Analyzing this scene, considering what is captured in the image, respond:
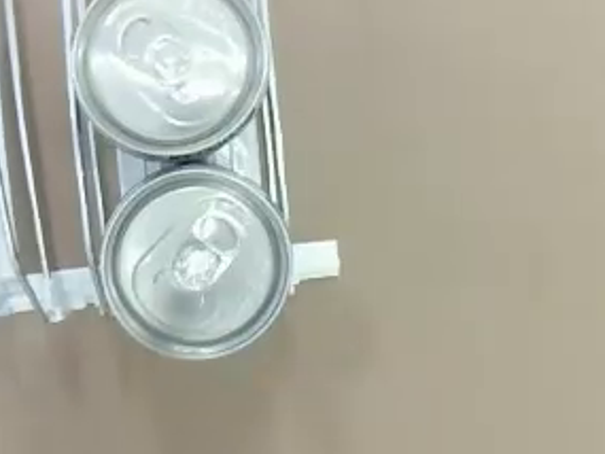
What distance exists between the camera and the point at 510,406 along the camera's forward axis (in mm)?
392

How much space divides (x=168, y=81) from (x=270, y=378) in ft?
0.655

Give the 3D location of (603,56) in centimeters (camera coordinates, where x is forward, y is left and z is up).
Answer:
(38.0, -15.8, 9.3)

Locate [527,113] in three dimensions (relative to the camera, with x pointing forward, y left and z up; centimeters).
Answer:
(37.8, -11.3, 5.9)

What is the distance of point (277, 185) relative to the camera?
1.188 ft

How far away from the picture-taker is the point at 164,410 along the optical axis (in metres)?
0.368

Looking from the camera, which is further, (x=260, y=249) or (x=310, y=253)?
(x=310, y=253)

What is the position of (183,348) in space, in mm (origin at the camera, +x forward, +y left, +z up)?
(216, 34, -35)

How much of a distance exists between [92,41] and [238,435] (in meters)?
0.230

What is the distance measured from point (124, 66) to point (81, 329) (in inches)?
7.25

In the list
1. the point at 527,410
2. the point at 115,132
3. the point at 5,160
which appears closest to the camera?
the point at 115,132

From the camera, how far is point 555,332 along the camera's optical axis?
39.1cm

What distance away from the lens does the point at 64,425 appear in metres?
0.362

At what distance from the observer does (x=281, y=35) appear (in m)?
0.358

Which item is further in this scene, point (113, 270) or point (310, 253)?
point (310, 253)

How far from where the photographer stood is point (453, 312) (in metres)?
0.382

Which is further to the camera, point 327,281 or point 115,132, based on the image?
point 327,281

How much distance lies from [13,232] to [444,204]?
20.7 centimetres

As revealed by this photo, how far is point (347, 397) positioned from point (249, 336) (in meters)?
0.175

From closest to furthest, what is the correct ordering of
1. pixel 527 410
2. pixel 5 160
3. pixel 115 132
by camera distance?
pixel 115 132, pixel 5 160, pixel 527 410

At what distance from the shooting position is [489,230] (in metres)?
0.381

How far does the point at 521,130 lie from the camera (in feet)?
1.242

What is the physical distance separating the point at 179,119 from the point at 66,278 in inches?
6.47
